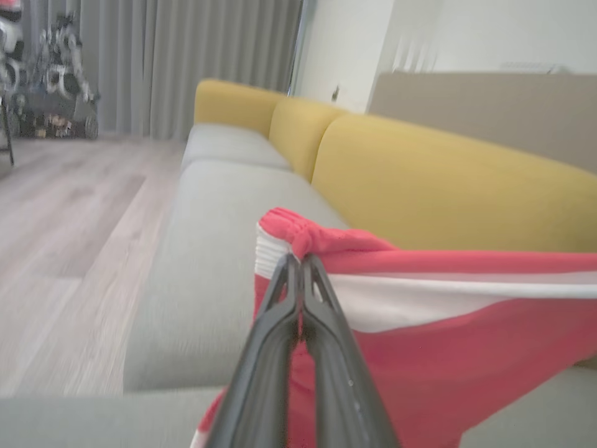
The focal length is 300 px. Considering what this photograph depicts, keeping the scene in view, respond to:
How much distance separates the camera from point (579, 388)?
1.506 feet

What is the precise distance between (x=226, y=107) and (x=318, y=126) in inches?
52.18

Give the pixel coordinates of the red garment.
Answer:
(459, 354)

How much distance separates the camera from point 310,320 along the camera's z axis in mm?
76

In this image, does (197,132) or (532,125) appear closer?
(532,125)

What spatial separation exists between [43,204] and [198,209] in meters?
1.115

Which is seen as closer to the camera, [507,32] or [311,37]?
[507,32]

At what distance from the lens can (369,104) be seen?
5.509 ft

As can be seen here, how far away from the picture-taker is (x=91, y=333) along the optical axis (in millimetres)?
814

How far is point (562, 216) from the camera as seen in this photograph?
0.480 metres

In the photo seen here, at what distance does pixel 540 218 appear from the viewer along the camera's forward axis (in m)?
0.498

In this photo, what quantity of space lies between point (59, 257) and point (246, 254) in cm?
88.6

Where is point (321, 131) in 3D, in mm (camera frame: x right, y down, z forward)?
(110, -448, 1495)

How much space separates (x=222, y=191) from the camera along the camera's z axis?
3.205 ft

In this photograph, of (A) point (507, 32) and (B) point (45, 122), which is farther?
(B) point (45, 122)

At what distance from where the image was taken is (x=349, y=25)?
1999 mm

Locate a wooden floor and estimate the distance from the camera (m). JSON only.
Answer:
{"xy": [24, 236], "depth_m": 1.152}

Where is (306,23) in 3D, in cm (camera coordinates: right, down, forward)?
(8.1, -190.7, 294.1)

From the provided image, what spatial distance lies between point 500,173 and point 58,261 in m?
1.356
